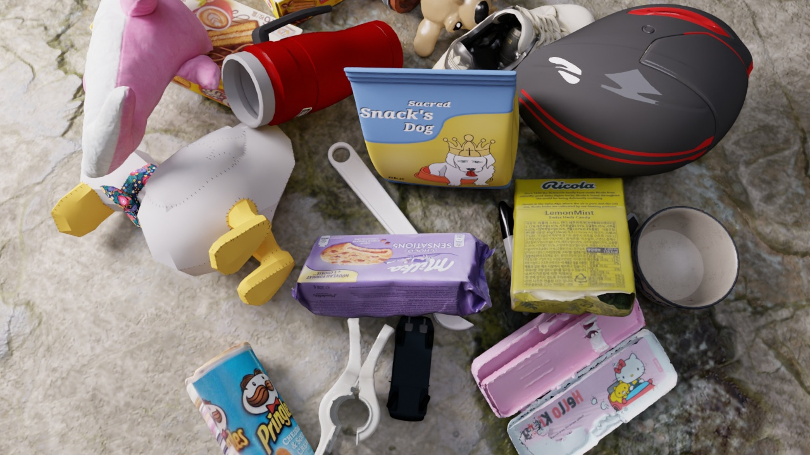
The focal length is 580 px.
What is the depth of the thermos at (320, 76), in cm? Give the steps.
Edges: (225, 94), (392, 28)
True size parallel to the image plane: about 20.1 cm
Size in pixels = sqrt((392 - 225)^2 + (94 - 28)^2) = 180 px
Depth = focal length * true size / size in pixels = 580 * 20.1 / 180 = 64.8 cm
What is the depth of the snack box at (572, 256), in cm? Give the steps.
Edges: (575, 179), (575, 314)
True size parallel to the image plane: about 14.5 cm
Size in pixels = 314 - 179 = 135 px
Depth = focal length * true size / size in pixels = 580 * 14.5 / 135 = 62.3 cm
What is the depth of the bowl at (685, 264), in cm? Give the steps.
Edges: (632, 258), (738, 258)
True size parallel to the image plane: about 12.1 cm
Size in pixels = 738 - 632 = 106 px
Depth = focal length * true size / size in pixels = 580 * 12.1 / 106 = 66.2 cm
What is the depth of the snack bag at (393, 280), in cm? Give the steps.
Edges: (292, 291), (488, 288)
True size parallel to the image plane: about 20.8 cm
Size in pixels = sqrt((488 - 292)^2 + (291 - 288)^2) = 196 px
Depth = focal length * true size / size in pixels = 580 * 20.8 / 196 = 61.6 cm
